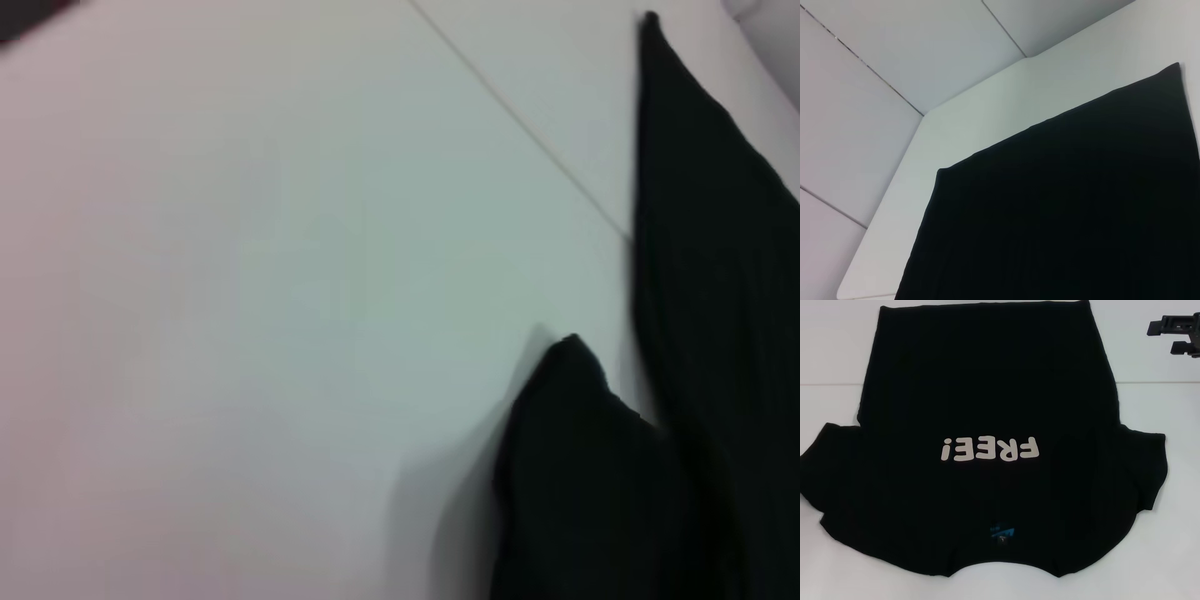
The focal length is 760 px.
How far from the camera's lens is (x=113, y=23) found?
0.218 metres

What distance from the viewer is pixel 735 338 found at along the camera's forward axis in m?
0.430

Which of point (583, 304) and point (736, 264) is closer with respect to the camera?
point (583, 304)

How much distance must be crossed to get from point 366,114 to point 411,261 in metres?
0.062

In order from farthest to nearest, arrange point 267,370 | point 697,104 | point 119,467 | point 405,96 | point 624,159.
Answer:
point 697,104 → point 624,159 → point 405,96 → point 267,370 → point 119,467

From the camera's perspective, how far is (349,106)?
281 mm

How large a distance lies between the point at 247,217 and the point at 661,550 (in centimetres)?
19.9

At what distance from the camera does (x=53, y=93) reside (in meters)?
0.194

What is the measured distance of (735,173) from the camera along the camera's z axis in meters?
0.561

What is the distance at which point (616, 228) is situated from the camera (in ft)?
1.306

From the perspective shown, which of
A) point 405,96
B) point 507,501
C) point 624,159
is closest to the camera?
point 507,501

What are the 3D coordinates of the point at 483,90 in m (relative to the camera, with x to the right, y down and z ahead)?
(0.044, -0.102, 0.363)

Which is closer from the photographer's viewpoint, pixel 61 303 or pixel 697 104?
pixel 61 303

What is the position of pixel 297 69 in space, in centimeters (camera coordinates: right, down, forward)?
(-3.3, -8.3, 26.9)

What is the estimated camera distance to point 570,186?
383 mm

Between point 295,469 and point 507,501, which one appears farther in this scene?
point 507,501

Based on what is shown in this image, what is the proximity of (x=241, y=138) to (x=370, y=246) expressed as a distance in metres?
0.054

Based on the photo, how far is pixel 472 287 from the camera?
0.284 metres

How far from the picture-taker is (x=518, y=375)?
11.00 inches

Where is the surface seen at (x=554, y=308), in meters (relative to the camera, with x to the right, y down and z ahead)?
(0.068, 0.001, 0.319)

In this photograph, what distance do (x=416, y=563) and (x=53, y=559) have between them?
96 mm

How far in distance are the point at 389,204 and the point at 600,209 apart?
0.540 feet

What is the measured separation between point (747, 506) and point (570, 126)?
0.209 meters
